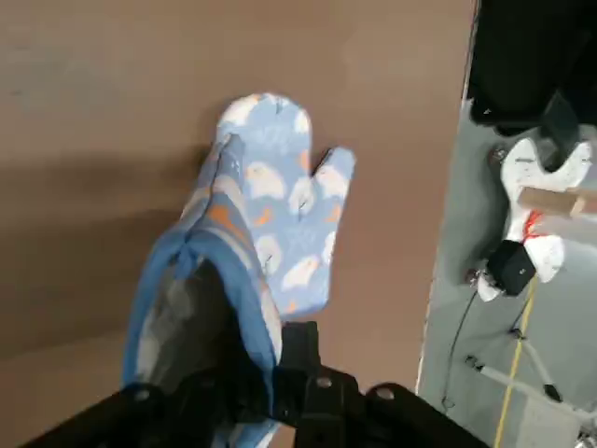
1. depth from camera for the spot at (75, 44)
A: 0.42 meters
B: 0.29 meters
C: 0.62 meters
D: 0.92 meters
B
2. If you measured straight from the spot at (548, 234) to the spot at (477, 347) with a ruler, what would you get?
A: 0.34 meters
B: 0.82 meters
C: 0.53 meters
B
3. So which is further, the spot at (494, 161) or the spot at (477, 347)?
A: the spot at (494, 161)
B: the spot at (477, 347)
B
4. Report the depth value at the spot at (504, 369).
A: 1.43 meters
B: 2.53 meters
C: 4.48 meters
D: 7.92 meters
B
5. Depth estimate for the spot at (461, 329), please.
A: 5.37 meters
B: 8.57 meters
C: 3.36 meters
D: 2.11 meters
D
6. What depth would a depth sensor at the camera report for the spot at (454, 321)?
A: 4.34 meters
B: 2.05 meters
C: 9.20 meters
B
